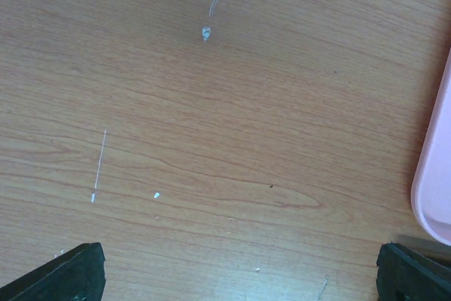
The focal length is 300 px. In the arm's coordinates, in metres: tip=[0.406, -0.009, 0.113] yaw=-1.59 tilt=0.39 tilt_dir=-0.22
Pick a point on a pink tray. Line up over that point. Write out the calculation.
Pink tray: at (447, 193)
Going straight down, the gripper lands at: (229, 200)
Error right in the picture: about 0.150 m
Error up in the picture: about 0.003 m
Picture right, in the arm's axes = (cos(yaw), sin(yaw)) = (cos(-1.59), sin(-1.59)) = (-0.019, -1.000)
Picture up, in the arm's axes = (-sin(yaw), cos(yaw)) = (1.000, -0.019)
Move = error right * picture right + error up * picture up = 0.150 * (-0.019, -1.000) + 0.003 * (1.000, -0.019) = (0.000, -0.150) m
Target = tip + move = (0.406, -0.009) + (0.000, -0.150) = (0.406, -0.159) m
Length of the move = sqrt(0.000^2 + (-0.150)^2) = 0.150 m
Lined up before the move (within 0.02 m)? 0.150 >= 0.02, so no
